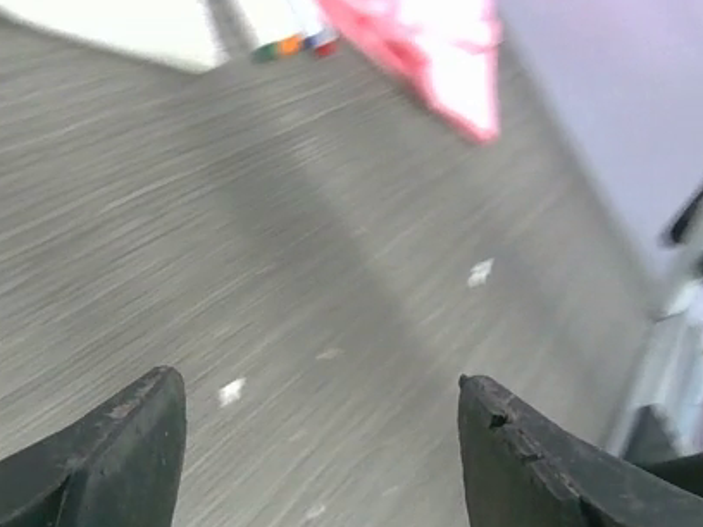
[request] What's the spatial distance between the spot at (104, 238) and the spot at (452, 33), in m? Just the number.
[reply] 0.370
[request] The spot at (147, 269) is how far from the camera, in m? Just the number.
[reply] 0.301
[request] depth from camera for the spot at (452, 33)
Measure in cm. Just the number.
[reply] 57.5
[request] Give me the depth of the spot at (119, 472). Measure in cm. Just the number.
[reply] 10.1
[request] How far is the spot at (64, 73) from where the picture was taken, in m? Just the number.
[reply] 0.314
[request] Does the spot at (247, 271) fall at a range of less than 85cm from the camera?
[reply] Yep
